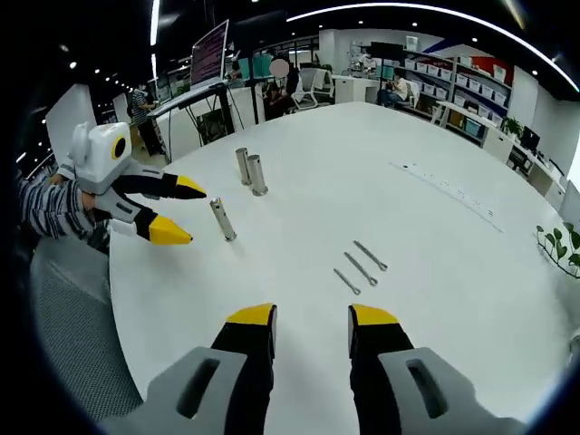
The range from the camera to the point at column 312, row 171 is 34.5 cm.
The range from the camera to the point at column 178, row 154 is 160.3 cm.
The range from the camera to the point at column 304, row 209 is 27.4 cm.
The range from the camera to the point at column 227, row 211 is 28.0 cm.
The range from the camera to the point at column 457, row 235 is 22.5 cm.
